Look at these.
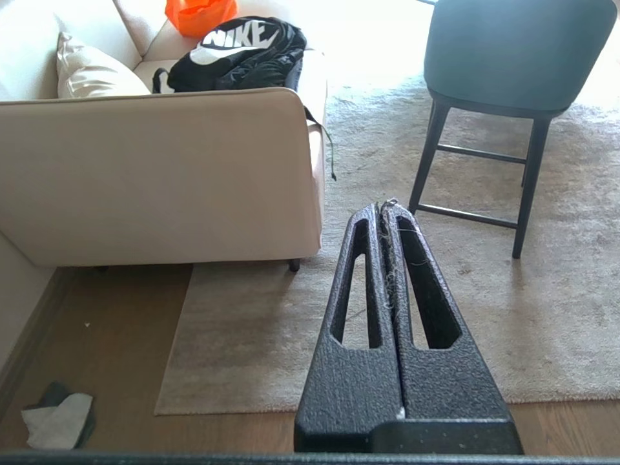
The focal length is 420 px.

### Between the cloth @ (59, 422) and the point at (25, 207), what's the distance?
54.0 cm

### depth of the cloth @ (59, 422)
108.5 cm

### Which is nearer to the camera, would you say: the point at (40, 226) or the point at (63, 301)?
The point at (40, 226)

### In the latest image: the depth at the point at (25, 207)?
108.0 cm

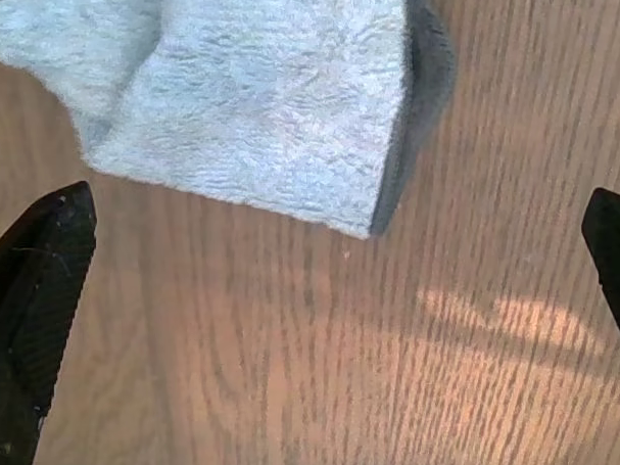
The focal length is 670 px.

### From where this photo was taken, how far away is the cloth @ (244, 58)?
22.9 cm

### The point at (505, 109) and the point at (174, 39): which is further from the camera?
The point at (505, 109)

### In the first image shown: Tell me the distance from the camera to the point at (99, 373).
118.6 cm

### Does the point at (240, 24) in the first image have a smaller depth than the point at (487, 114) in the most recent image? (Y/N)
N

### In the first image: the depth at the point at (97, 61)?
113.0 cm

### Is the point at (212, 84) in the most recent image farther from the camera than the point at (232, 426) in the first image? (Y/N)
N

